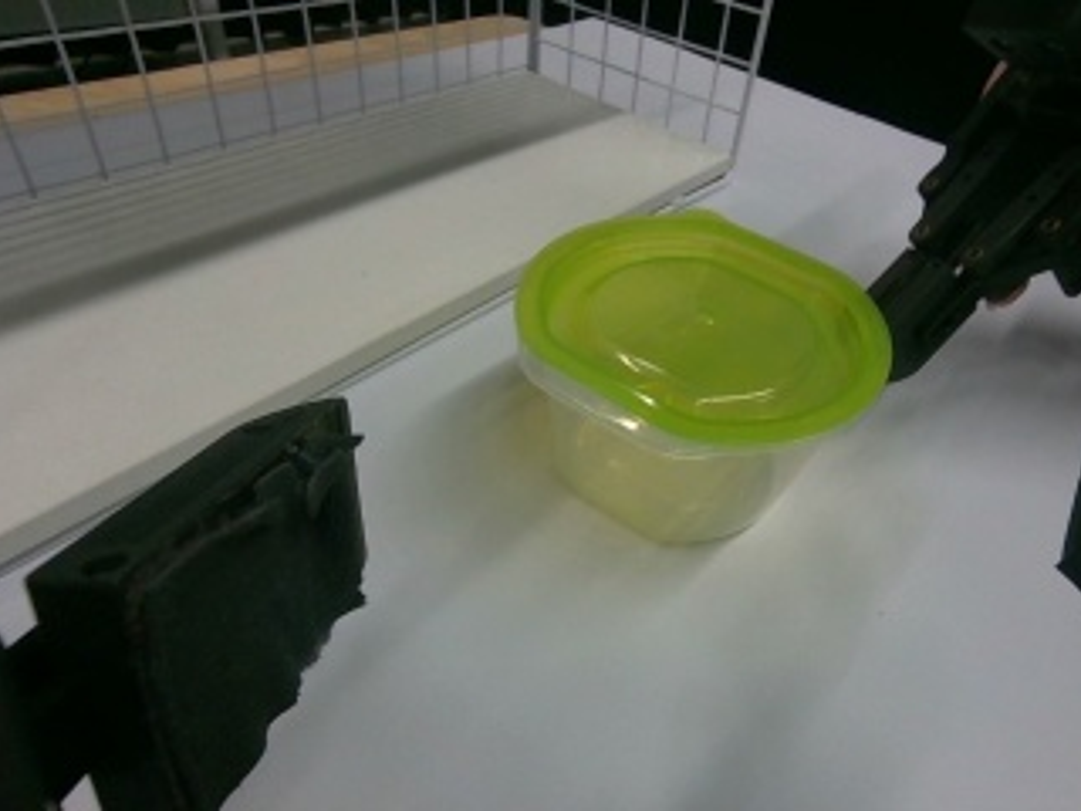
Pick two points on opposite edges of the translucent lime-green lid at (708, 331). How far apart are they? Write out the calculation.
True size ≈ 10.1 cm
Edge pixels: (545, 250), (862, 408)
Size in the image = sqrt((862 - 545)^2 + (408 - 250)^2) = 354 px
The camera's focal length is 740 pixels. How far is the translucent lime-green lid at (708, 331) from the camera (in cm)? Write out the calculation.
Distance from the camera = focal length * true size / size in the image = 740 * 10.1 / 354 = 21.1 cm
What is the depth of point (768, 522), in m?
0.23
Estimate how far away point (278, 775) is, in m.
0.16
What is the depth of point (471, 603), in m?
0.20
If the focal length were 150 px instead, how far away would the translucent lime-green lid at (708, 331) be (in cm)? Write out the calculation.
Distance from the camera = focal length * true size / size in the image = 150 * 10.1 / 354 = 4.3 cm
